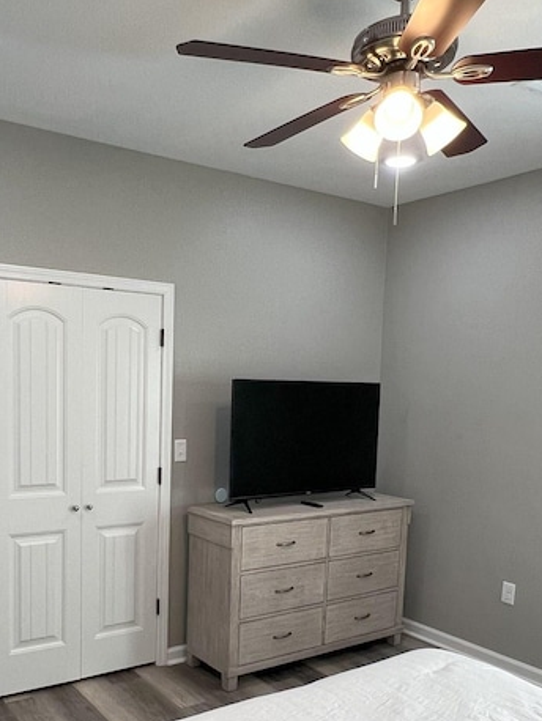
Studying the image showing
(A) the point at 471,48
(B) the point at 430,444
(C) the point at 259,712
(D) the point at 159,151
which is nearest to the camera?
(C) the point at 259,712

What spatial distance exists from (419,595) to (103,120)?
313 centimetres

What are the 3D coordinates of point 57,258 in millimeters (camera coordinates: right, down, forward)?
(-995, -459, 3142)

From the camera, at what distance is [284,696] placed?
1.86 m

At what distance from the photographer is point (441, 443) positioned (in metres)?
4.05

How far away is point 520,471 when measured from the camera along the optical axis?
12.0 feet

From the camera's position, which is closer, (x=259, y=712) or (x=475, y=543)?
(x=259, y=712)

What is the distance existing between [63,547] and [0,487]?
17.5 inches

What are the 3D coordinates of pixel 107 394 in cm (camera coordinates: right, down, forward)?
(-81, 17, 328)

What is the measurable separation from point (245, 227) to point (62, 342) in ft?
4.10

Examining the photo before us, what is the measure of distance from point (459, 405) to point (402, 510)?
684 mm

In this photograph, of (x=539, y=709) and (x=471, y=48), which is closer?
(x=539, y=709)

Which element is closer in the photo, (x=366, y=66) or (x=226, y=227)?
(x=366, y=66)

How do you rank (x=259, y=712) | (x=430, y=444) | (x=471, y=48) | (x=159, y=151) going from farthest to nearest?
1. (x=430, y=444)
2. (x=159, y=151)
3. (x=471, y=48)
4. (x=259, y=712)

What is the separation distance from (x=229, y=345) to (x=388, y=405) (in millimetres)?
1246

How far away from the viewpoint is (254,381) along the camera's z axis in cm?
351

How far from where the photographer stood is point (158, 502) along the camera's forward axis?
3.44m

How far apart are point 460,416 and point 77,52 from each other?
2.70m

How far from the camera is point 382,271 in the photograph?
451 centimetres

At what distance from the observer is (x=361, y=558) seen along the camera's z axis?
3.69 meters

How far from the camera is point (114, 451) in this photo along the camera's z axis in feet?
10.8

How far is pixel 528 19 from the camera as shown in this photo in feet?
7.67

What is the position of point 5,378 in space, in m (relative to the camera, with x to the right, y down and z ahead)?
(-1.20, 0.08, 2.96)
